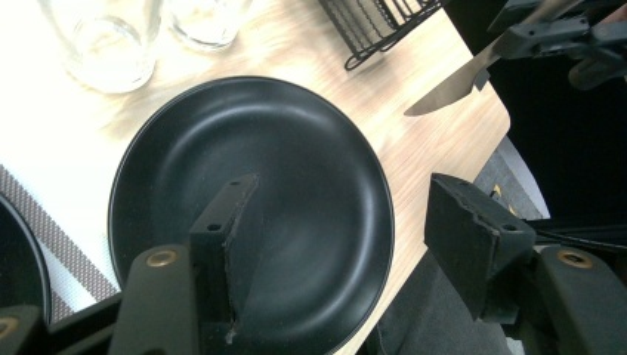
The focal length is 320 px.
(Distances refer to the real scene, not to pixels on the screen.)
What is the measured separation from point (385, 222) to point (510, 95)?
52.90 inches

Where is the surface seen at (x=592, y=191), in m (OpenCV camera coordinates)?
(1.131, 0.057, 1.294)

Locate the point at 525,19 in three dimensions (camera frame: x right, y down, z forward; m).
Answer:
(0.121, -0.090, 0.181)

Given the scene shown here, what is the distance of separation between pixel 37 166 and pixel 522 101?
1541 mm

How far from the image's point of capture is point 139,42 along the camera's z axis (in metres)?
0.187

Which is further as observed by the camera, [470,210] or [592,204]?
[592,204]

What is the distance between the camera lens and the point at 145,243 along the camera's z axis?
0.195m

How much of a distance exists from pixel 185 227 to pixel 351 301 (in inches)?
5.44

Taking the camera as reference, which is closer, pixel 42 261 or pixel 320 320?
pixel 42 261

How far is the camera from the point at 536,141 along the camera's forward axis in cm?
137.1

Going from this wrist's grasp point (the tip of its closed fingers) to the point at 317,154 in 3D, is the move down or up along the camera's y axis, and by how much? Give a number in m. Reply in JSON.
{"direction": "up", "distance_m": 0.027}

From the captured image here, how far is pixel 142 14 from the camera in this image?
16.4 cm

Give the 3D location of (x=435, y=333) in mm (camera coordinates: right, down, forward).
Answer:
(158, 204, 416)

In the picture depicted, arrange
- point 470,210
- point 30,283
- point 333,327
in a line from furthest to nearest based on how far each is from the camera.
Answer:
point 333,327 → point 30,283 → point 470,210

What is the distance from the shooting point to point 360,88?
347 mm

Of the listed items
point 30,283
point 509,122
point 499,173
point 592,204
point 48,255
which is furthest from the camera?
point 499,173

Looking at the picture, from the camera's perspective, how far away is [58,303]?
18.9 centimetres

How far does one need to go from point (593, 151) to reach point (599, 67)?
4.455 feet

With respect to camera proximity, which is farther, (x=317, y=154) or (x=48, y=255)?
(x=317, y=154)

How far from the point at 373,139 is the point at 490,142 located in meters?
0.211

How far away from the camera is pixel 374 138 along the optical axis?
13.46 inches

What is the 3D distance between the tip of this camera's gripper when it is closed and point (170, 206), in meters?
0.146

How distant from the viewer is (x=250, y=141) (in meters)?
0.254

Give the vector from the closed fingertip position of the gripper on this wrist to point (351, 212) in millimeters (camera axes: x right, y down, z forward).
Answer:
(23, 23, 168)

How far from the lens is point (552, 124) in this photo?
4.184ft

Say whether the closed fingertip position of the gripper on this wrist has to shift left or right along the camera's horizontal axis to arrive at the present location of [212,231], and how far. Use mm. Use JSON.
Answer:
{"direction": "left", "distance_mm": 32}

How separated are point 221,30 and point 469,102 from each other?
1.139ft
